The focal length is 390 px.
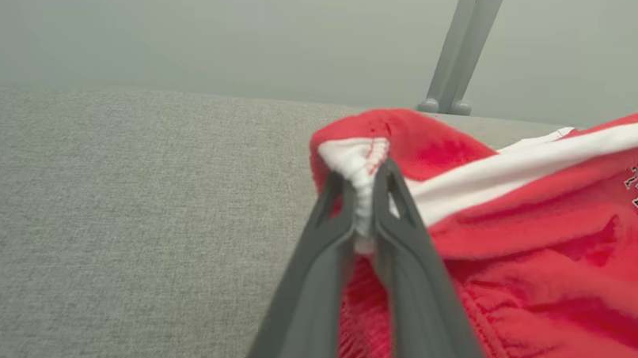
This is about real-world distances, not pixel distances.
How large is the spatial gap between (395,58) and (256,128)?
407mm

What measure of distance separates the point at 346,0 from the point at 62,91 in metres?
0.395

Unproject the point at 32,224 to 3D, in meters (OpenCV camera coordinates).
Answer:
(-0.141, 0.022, 0.198)

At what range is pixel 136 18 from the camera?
546 millimetres

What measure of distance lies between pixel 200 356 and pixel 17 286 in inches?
3.42

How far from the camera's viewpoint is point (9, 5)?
51.7 cm

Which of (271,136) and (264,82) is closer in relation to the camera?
(271,136)

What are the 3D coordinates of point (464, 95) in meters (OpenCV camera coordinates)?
(0.268, -0.154, 0.685)

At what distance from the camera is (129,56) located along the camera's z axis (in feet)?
1.903

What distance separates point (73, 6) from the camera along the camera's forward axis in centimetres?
52.6

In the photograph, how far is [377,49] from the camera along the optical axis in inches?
24.02

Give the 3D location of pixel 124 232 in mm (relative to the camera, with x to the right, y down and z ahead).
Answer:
(-96, 27, 201)

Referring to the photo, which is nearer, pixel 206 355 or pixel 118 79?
pixel 206 355

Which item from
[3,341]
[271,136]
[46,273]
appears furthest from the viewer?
[271,136]

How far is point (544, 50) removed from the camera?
0.640 meters

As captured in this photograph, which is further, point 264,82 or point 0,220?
point 264,82

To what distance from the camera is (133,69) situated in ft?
1.949

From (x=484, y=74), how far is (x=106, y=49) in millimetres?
617

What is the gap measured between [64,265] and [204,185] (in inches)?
3.11

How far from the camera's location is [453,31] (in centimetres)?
60.3

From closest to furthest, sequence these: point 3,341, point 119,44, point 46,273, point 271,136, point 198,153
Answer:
point 3,341 → point 46,273 → point 198,153 → point 271,136 → point 119,44

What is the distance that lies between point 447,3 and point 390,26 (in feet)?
0.314

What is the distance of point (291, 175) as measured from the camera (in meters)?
0.251
